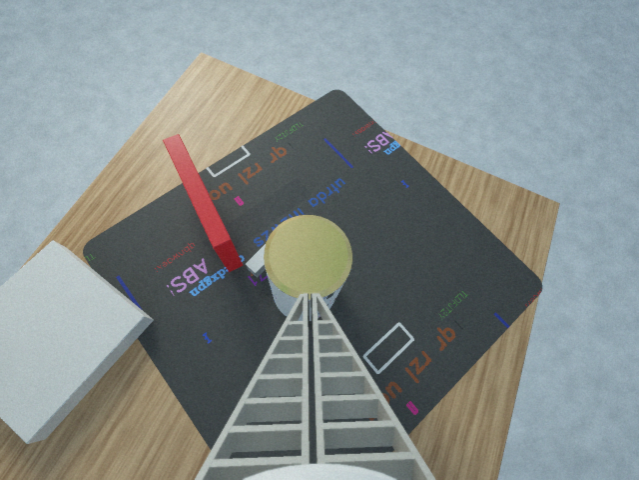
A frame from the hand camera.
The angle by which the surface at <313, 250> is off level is 0 deg.
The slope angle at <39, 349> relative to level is 0 deg.
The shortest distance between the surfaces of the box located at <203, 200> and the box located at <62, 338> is 8.6 cm.
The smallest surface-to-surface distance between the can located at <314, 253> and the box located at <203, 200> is 3.8 cm.
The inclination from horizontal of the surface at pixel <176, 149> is 0 deg.
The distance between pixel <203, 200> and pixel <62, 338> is 17.8 cm.
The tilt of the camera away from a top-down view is 21 deg.
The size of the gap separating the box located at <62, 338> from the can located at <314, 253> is 12.0 cm.
